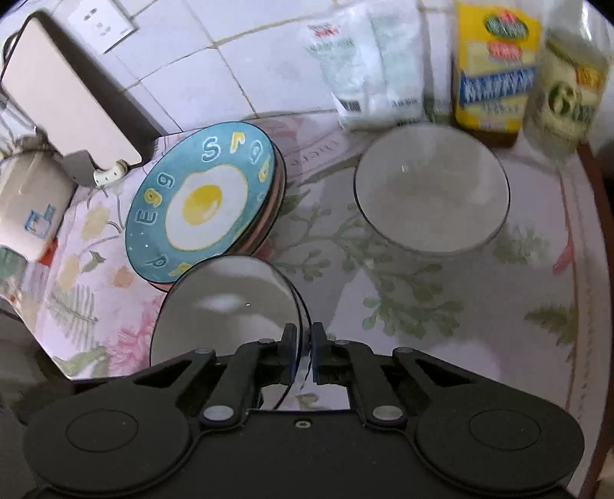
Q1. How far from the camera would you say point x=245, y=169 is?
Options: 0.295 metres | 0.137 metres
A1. 0.295 metres

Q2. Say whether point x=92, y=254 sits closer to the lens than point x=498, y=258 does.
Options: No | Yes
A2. No

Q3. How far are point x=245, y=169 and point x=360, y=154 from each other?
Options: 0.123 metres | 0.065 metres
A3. 0.123 metres

